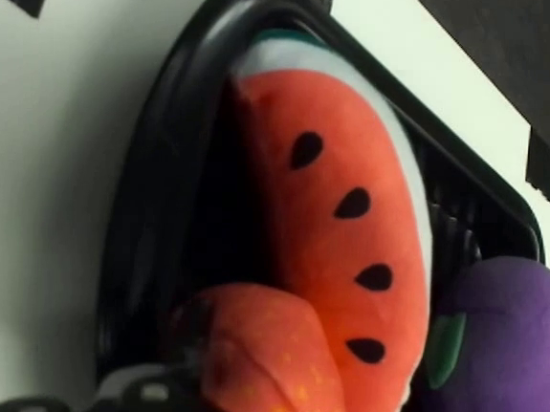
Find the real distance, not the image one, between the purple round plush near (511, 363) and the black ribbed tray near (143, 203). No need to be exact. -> 7 inches
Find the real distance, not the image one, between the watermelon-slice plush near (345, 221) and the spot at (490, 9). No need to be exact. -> 87 inches
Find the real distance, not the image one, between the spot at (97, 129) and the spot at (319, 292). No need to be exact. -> 3 inches
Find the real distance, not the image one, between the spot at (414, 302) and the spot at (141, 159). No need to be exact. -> 3 inches
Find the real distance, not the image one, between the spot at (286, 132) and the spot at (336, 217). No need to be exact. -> 1 inch
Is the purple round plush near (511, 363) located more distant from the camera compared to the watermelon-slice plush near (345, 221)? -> yes
